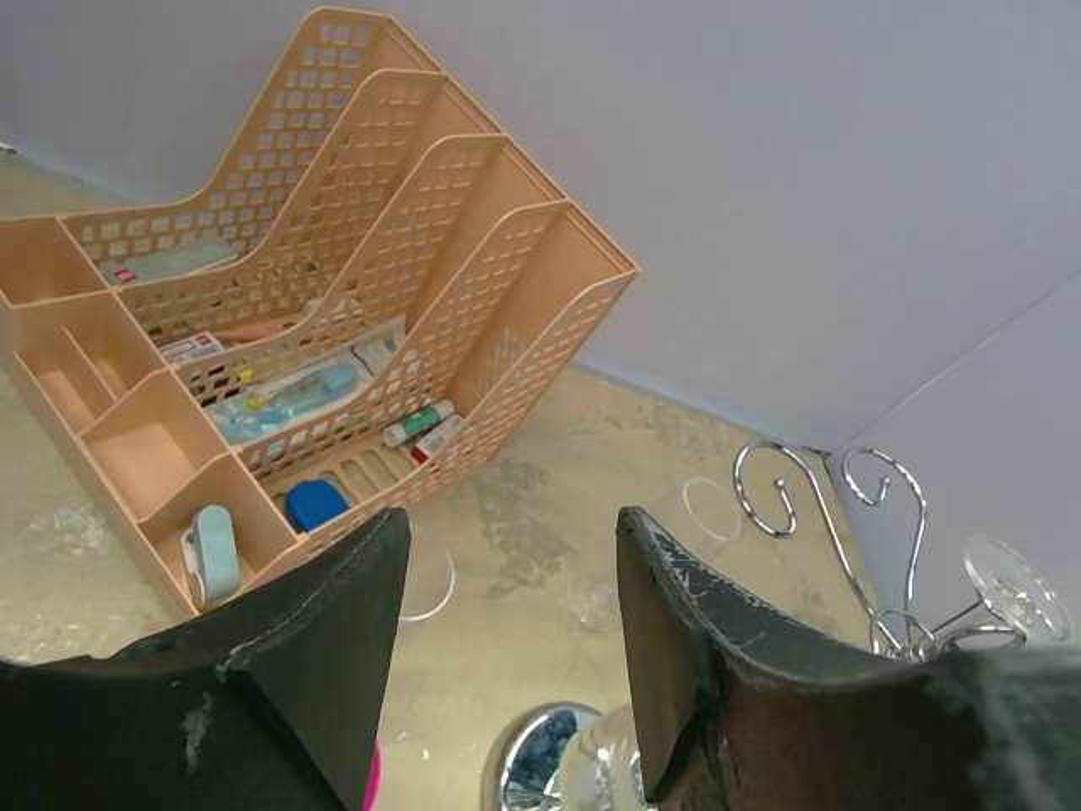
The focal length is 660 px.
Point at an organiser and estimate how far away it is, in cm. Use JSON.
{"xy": [411, 215], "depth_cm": 53.0}
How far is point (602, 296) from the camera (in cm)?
49.0
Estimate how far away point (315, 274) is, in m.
0.63
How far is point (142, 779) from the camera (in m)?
0.05
